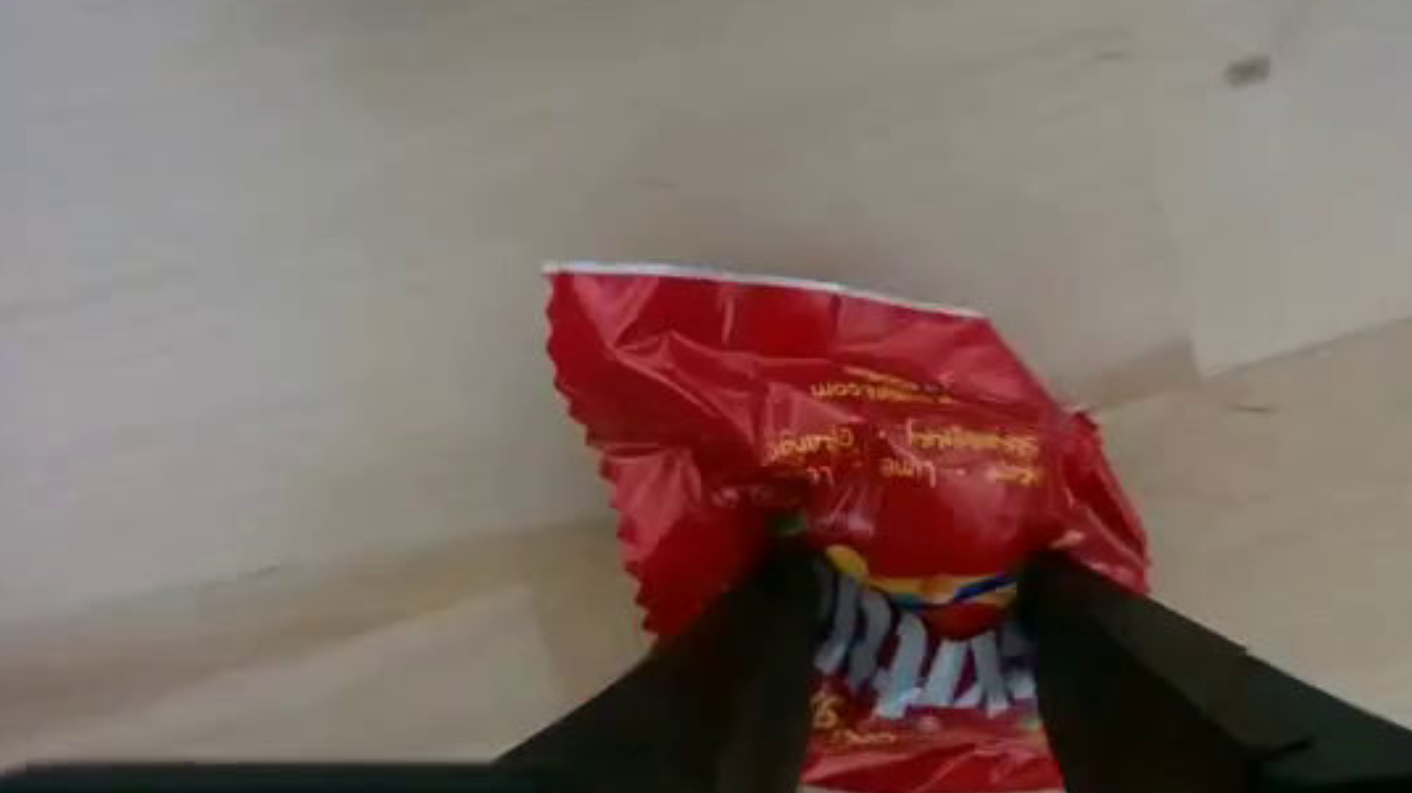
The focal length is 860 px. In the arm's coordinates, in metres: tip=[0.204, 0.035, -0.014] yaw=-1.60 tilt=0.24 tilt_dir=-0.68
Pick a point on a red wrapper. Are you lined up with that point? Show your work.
Red wrapper: at (823, 409)
Going straight down, the gripper lands at: (913, 592)
Error right in the image ≈ -0.014 m
Error up in the image ≈ 0.026 m
Image right, in the arm's axes = (cos(yaw), sin(yaw)) = (cos(-1.60), sin(-1.60)) = (-0.029, -1.000)
Image up, in the arm's axes = (-sin(yaw), cos(yaw)) = (1.000, -0.029)
Move = error right · image right + error up · image up = -0.014 · (-0.029, -1.000) + 0.026 · (1.000, -0.029) = (0.026, 0.013) m
Target = tip + move = (0.204, 0.035) + (0.026, 0.013) = (0.230, 0.048) m
Length of the move = √(0.026² + 0.013²) = 0.029 m
Lined up (within 0.02 m)? 0.029 ≥ 0.02, so no
